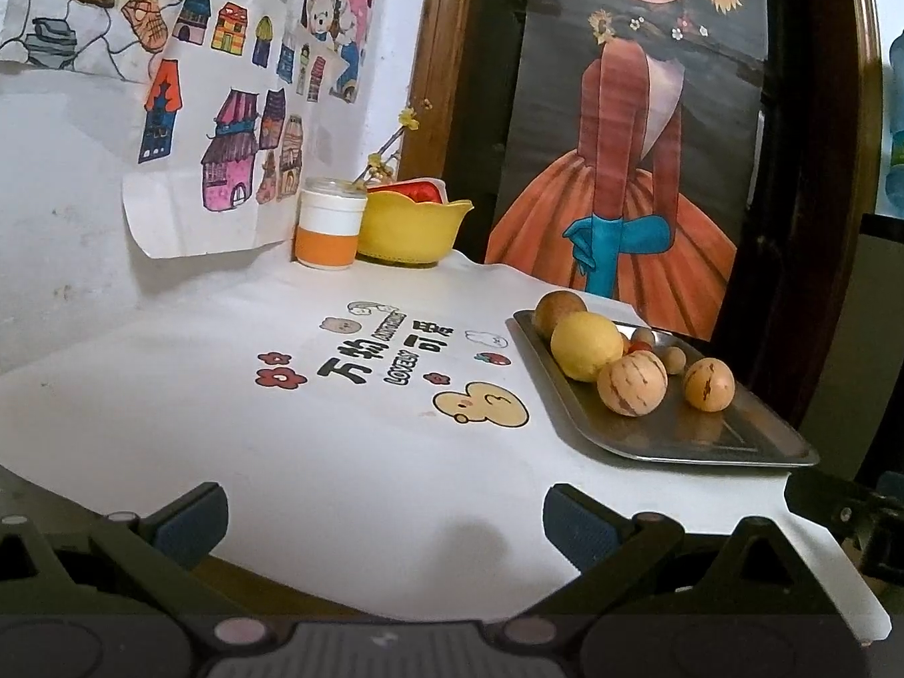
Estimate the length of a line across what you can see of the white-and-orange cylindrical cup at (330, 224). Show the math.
True span ≈ 7.6 cm
Endpoints: (299, 220), (360, 228)
Apparent span = √((360 − 299)² + (228 − 220)²) = 62 px
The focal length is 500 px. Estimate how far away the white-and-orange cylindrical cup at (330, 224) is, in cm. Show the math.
Depth = focal length × true span ÷ apparent span = 500 × 7.6 ÷ 62 = 61.3 cm
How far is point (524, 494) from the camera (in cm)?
22.0
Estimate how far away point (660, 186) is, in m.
0.92
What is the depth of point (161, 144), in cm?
31.6
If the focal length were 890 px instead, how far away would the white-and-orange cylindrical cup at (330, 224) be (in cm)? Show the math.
Depth = focal length × true span ÷ apparent span = 890 × 7.6 ÷ 62 = 109.1 cm
